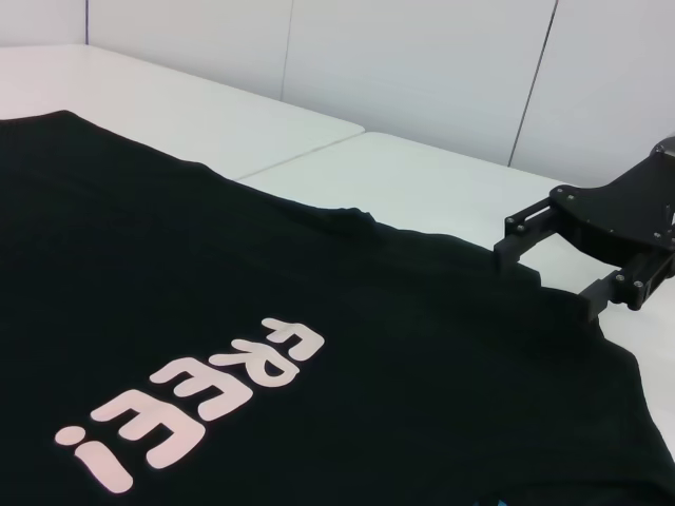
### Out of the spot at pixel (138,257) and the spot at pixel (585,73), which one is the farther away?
The spot at pixel (585,73) is the farther one.

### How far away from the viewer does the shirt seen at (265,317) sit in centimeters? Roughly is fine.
Its depth is about 43 cm.

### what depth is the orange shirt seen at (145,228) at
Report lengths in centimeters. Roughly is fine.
This photo doesn't show any orange shirt.

